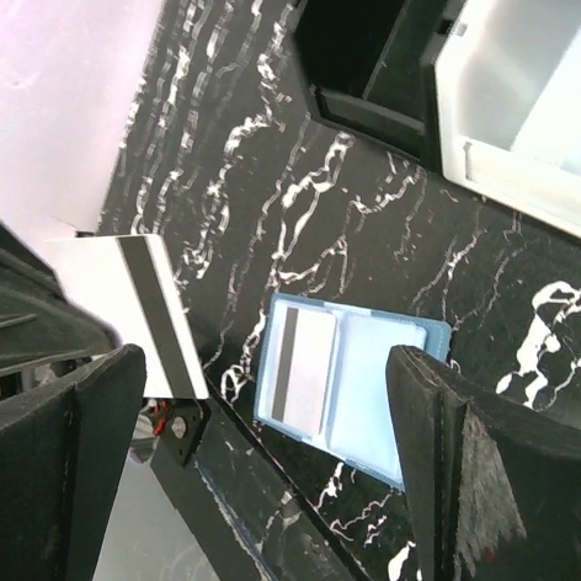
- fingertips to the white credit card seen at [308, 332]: 0.203 m.
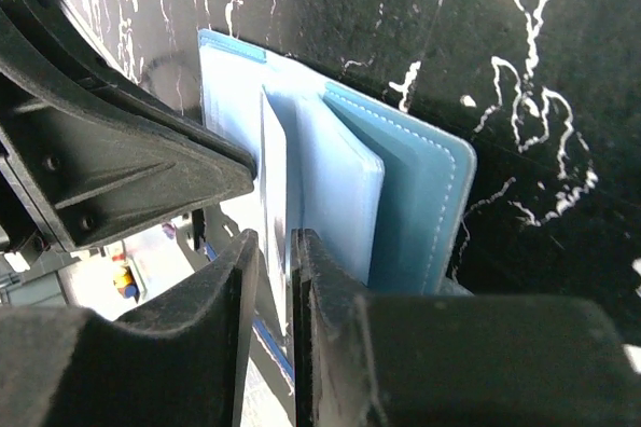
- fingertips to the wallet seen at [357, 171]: 0.046 m.
